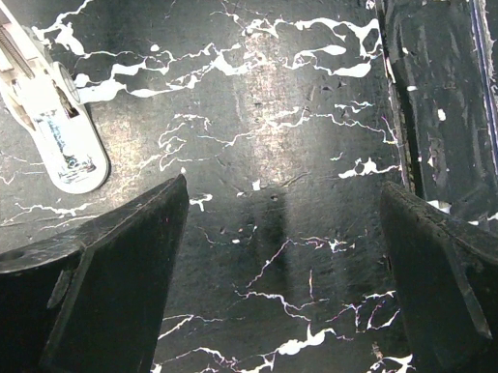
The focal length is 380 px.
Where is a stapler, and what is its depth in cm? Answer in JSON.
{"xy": [56, 127], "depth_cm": 18.8}
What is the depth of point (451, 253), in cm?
8.4
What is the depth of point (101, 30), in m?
0.211
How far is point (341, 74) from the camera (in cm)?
24.5
